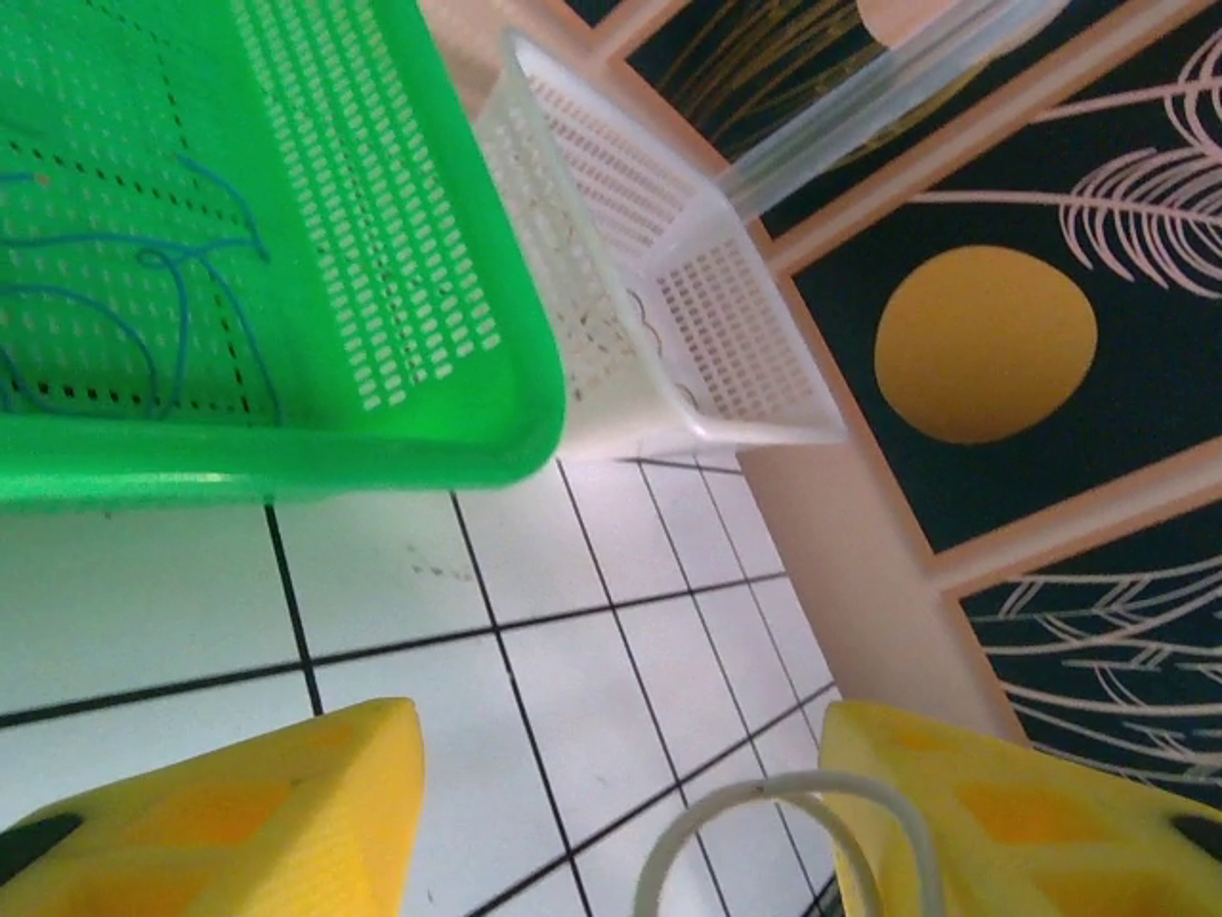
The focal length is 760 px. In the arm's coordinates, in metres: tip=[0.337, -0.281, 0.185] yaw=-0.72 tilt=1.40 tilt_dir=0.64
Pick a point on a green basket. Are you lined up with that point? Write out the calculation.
Green basket: pixel (287, 455)
Going straight down, the gripper lands: below the image
Error right in the image ~ -0.028 m
Error up in the image ~ 0.082 m
Image right, in the arm's axes = (cos(yaw), sin(yaw)) = (cos(-0.72), sin(-0.72)) = (0.752, -0.659)
Image up, in the arm's axes = (-sin(yaw), cos(yaw)) = (0.659, 0.752)
Move = error right * image right + error up * image up = -0.028 * (0.752, -0.659) + 0.082 * (0.659, 0.752) = (0.033, 0.080) m
New position = tip + move = (0.337, -0.281) + (0.033, 0.080) = (0.370, -0.201) m
Distance to move = sqrt(0.033**2 + 0.080**2) = 0.087 m
Lined up (within 0.02 m)? 0.087 >= 0.02, so no
